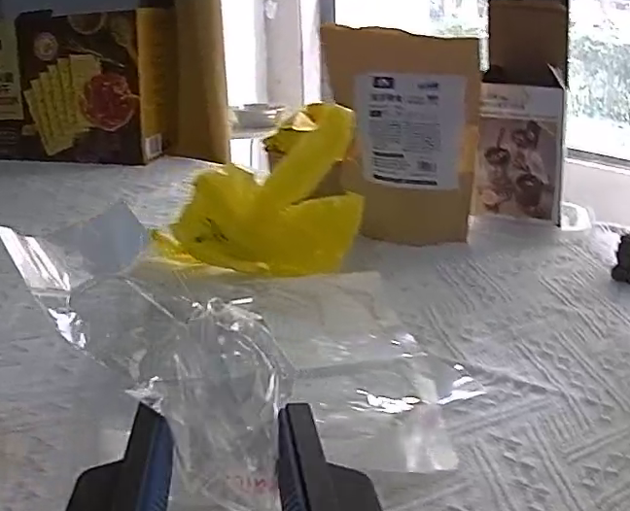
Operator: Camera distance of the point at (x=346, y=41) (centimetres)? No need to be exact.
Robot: about 50 centimetres
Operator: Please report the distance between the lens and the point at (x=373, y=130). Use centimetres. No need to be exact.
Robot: about 51 centimetres
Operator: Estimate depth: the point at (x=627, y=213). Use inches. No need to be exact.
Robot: about 75 inches
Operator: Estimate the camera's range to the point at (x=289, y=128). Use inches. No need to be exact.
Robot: about 25 inches
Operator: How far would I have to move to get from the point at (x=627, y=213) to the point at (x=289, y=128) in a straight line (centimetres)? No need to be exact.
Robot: about 170 centimetres
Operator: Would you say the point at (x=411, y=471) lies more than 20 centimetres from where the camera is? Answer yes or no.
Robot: yes
